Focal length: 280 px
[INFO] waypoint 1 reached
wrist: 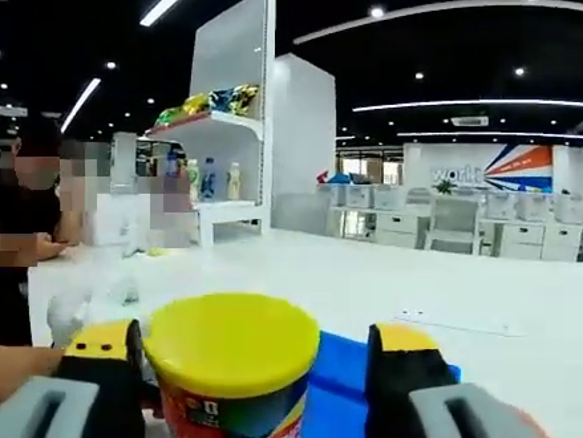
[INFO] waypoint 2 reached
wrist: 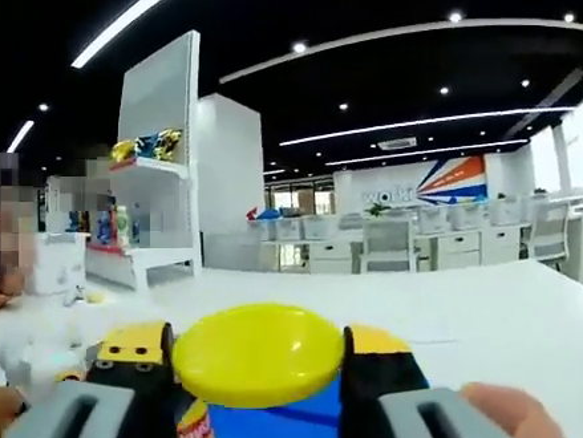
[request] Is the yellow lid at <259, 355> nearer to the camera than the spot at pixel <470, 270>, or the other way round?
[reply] the yellow lid at <259, 355>
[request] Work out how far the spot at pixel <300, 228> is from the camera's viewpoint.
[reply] 272.2 centimetres
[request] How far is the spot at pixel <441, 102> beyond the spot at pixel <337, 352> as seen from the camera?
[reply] 390.9 centimetres
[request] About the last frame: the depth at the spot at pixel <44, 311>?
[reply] 56.7 centimetres
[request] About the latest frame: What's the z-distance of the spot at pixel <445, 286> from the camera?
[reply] 79.4 centimetres
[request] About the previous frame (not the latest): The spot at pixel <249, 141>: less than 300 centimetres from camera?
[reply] yes
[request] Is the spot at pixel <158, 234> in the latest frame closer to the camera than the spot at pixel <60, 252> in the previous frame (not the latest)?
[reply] no
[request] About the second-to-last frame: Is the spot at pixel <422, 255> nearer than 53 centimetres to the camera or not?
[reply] no
